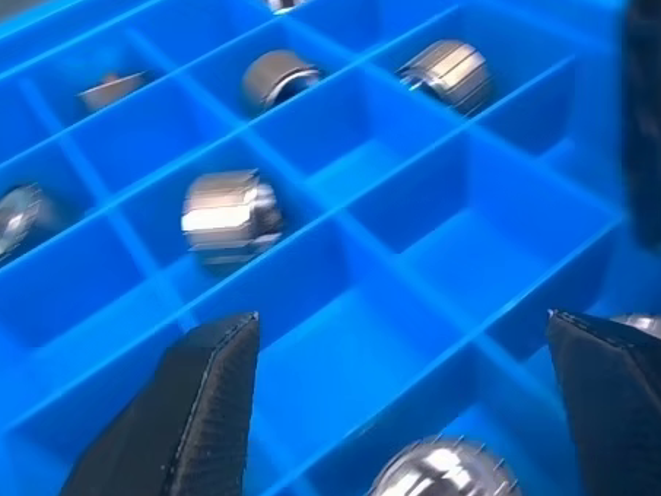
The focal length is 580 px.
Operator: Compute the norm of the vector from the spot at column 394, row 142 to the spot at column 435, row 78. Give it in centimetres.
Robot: 2.8 centimetres.
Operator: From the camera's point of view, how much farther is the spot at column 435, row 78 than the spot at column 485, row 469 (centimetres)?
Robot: 8.9 centimetres.
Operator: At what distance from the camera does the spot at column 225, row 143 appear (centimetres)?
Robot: 20.4 centimetres.
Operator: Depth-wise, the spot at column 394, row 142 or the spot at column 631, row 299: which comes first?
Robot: The spot at column 631, row 299.
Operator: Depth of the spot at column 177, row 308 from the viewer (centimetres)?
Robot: 16.6 centimetres.
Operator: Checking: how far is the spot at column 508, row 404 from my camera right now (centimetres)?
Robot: 13.7 centimetres.
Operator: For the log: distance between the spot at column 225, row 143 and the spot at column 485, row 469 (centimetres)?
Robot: 13.8 centimetres.
